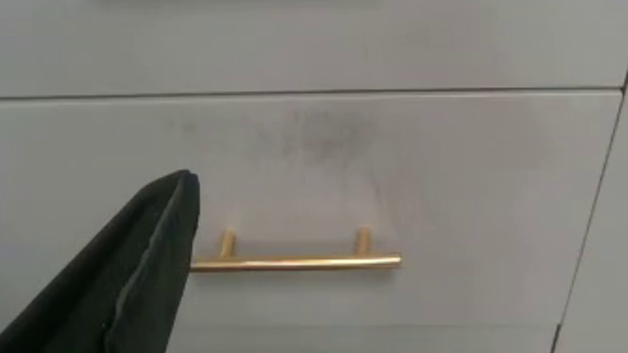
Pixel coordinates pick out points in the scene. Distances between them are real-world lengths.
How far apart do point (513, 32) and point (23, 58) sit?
25.9cm

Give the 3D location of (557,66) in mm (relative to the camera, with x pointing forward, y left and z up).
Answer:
(321, -133, 60)

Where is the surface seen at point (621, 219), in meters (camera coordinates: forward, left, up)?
(0.397, -0.212, -0.029)

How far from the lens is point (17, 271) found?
18.57 inches

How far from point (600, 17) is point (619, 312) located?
281 millimetres

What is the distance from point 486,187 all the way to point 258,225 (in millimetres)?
155

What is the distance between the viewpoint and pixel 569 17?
0.992 ft

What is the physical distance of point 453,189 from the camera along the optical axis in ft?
1.27

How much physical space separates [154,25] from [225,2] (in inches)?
1.56

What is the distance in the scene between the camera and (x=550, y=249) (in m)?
0.42

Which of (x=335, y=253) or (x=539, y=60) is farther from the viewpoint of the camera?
(x=335, y=253)

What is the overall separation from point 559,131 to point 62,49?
0.28 metres

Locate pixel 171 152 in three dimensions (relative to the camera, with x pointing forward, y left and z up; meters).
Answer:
(0.381, 0.084, 0.014)

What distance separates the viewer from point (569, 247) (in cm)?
41.9

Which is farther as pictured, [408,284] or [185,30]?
[408,284]

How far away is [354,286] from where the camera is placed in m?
0.46

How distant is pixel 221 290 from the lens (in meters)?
0.47

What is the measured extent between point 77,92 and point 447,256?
261 millimetres

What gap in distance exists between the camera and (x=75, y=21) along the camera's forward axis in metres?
0.33

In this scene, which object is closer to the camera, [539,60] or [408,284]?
[539,60]

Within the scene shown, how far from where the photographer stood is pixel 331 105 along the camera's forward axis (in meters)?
0.35
